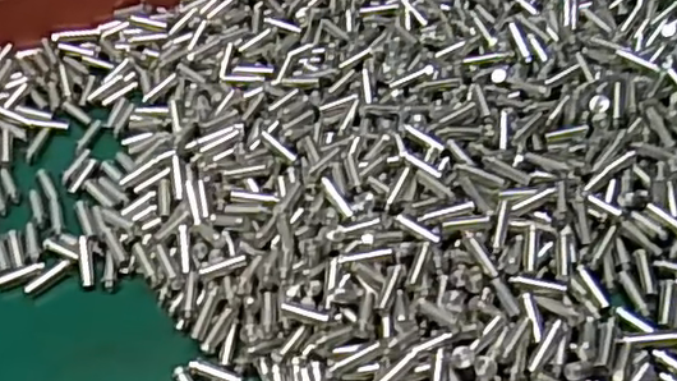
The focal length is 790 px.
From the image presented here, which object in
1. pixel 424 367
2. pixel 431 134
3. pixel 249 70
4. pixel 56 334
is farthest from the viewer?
pixel 249 70

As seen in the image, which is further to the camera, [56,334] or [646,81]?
[646,81]

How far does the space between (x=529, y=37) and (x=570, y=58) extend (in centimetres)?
2.3

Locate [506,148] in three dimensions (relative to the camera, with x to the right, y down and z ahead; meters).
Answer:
(0.070, -0.018, 0.339)

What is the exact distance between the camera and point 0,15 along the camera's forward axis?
0.406 m

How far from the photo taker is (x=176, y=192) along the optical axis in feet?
1.136

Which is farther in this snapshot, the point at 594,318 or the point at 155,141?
the point at 155,141

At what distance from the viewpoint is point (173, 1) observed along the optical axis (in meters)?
0.420

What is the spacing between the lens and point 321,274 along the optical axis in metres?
0.303

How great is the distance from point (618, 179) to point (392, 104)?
0.103m

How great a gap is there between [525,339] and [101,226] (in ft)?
0.582

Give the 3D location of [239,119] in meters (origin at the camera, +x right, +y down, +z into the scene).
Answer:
(-0.046, -0.033, 0.363)

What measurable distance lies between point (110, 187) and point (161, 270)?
5.7 cm

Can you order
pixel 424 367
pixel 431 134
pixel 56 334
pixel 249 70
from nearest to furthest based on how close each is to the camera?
pixel 424 367 → pixel 56 334 → pixel 431 134 → pixel 249 70

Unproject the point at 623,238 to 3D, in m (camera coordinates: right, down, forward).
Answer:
(0.113, 0.019, 0.324)

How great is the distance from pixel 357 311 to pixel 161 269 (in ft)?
0.269

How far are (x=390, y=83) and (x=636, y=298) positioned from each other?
0.143m

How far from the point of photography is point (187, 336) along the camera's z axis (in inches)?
11.77

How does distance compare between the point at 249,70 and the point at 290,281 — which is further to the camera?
the point at 249,70

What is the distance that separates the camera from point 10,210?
344 mm

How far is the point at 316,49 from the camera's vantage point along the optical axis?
403 millimetres

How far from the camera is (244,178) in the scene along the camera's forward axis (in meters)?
0.339

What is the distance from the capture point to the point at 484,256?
0.996ft
